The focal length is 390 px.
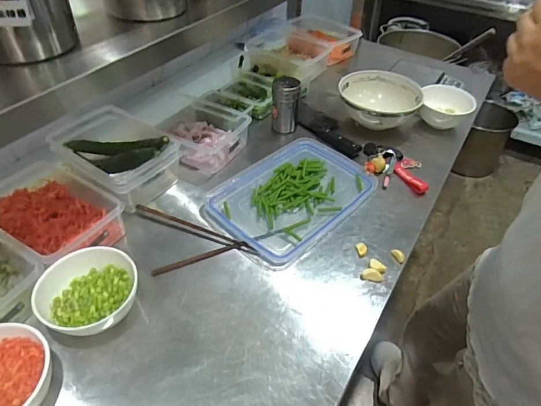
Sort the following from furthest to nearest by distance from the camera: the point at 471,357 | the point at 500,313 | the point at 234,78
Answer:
the point at 234,78
the point at 471,357
the point at 500,313

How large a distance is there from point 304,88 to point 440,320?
2.249ft

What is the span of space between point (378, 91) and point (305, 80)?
8.14 inches

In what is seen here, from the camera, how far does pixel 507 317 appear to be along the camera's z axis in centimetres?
50.9

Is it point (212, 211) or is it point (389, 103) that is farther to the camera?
point (389, 103)

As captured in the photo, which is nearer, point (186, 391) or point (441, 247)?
point (186, 391)

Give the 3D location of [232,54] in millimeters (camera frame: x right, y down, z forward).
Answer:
(-120, -472, 1244)

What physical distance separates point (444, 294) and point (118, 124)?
31.77 inches

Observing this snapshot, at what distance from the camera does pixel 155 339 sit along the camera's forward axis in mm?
579

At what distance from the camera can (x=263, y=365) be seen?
0.552 m

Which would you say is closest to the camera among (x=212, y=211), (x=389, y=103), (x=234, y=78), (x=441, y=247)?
(x=212, y=211)

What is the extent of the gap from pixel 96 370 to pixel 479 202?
2013 mm

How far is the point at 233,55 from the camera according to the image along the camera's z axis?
4.094ft

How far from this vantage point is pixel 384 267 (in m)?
0.651

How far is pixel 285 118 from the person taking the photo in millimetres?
927

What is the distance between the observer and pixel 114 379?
535 mm

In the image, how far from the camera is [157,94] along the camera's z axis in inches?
44.93

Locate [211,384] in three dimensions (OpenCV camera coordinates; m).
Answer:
(-0.080, 0.246, 0.533)

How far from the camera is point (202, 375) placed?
54.1 cm

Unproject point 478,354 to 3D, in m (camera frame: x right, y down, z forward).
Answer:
(0.327, 0.237, 0.599)

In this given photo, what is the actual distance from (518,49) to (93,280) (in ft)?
2.049

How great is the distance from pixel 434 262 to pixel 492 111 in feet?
3.173

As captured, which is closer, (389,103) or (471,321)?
(471,321)
